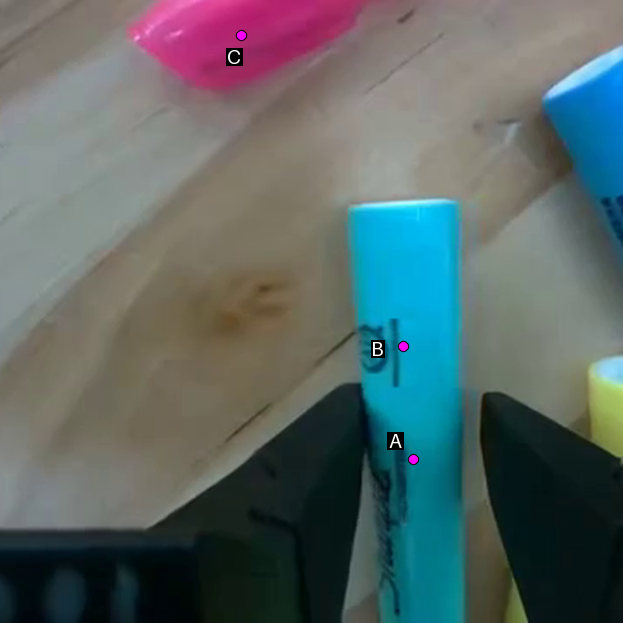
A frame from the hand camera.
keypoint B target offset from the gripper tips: Left 0.4cm, up 2.0cm and back 1.4cm
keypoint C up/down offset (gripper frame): Up 6.6cm
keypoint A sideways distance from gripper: Left 0.2cm
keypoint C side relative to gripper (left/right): Left
